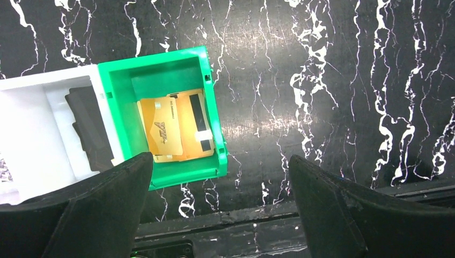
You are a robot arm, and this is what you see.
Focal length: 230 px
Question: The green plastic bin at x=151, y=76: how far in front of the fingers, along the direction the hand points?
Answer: About 18.8 cm, forward only.

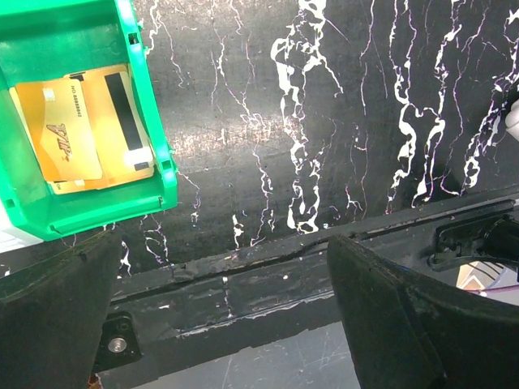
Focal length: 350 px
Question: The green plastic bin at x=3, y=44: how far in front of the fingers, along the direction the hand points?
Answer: About 18.4 cm, forward only.

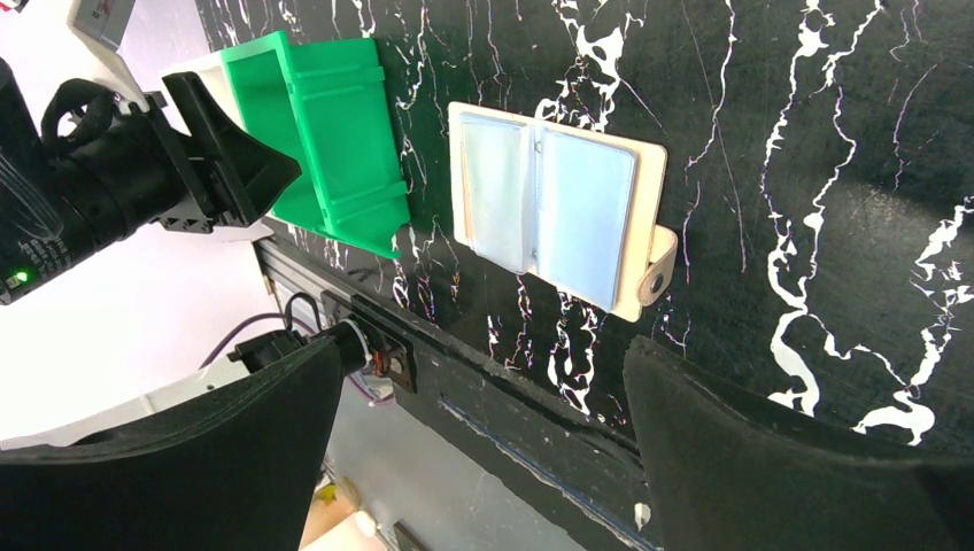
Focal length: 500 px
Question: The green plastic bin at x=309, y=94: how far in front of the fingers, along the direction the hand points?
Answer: About 23.8 cm, forward only.

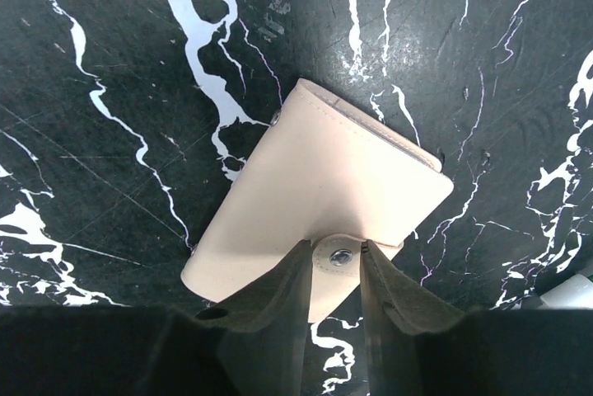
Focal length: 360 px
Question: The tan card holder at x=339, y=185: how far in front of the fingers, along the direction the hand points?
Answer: About 1.2 cm, forward only.

